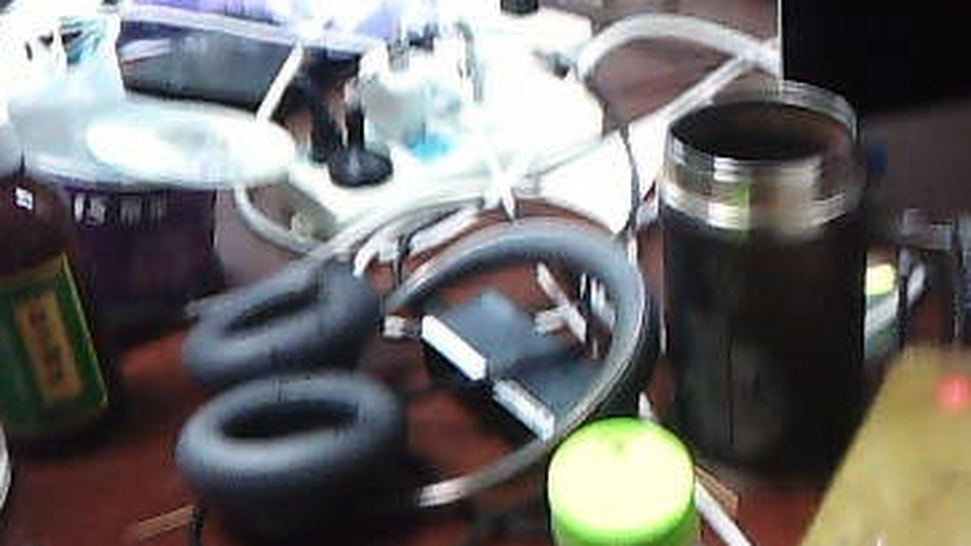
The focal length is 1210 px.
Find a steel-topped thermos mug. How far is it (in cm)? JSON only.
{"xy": [763, 188], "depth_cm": 46.0}
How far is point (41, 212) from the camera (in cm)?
55.8
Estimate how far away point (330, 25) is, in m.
0.950
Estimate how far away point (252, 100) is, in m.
0.891
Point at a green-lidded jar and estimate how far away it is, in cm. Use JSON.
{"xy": [619, 483], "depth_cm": 42.0}
